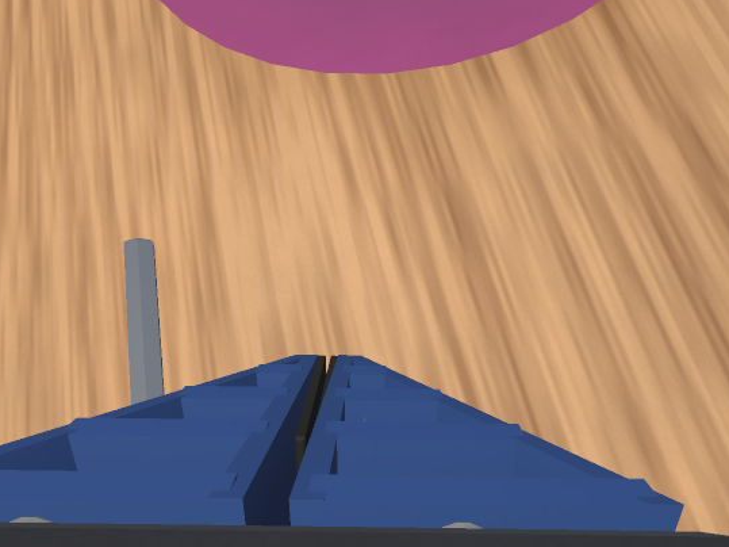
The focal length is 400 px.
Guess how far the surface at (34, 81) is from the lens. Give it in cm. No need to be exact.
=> 16cm
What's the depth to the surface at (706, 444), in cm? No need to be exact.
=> 9cm
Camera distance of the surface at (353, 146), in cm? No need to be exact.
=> 13cm
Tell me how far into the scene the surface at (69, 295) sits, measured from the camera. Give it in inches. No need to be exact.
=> 5in
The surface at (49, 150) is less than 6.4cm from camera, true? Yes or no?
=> No
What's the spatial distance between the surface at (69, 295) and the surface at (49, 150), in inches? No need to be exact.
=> 2in
